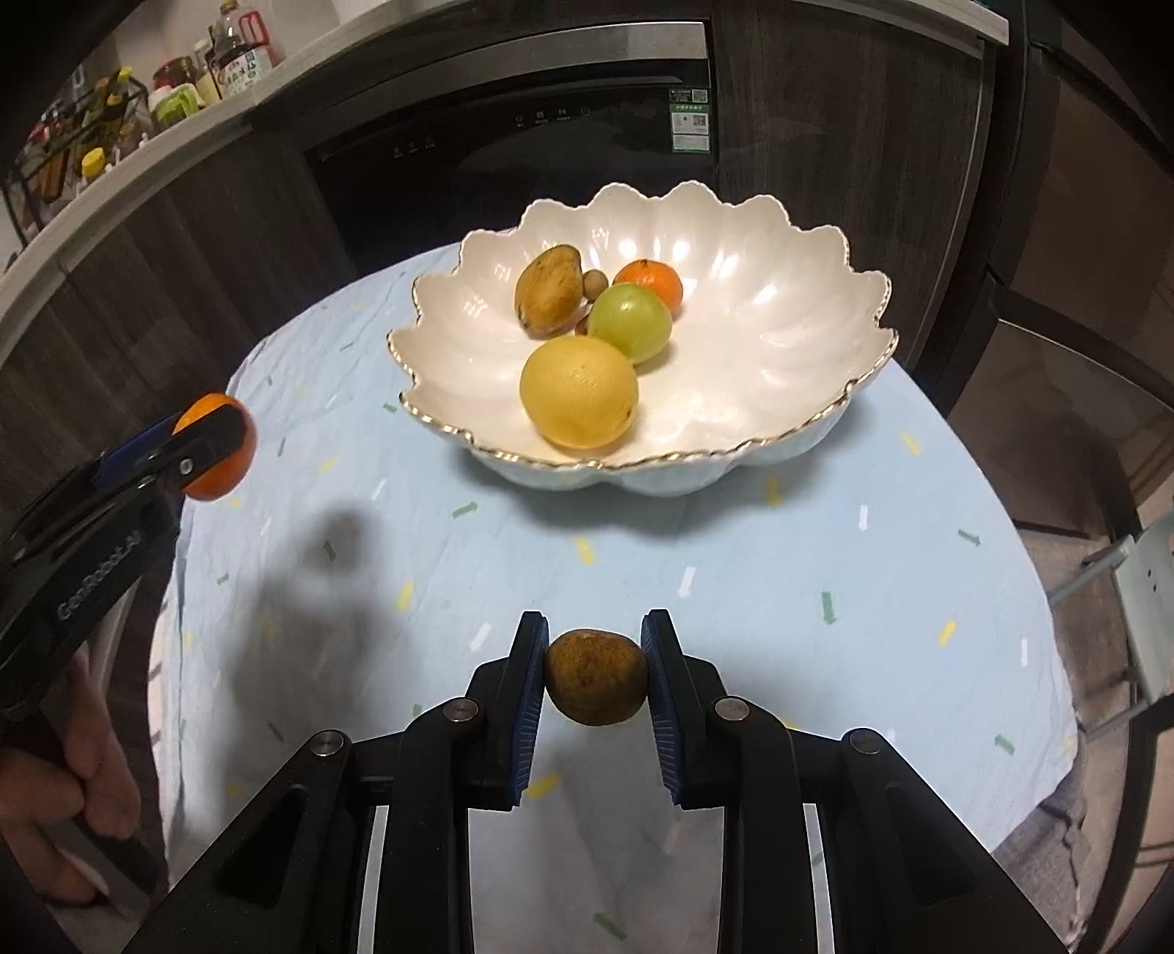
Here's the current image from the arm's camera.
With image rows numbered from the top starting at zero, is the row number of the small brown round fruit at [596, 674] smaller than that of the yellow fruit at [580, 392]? no
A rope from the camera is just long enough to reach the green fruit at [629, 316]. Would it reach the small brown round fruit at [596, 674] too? yes
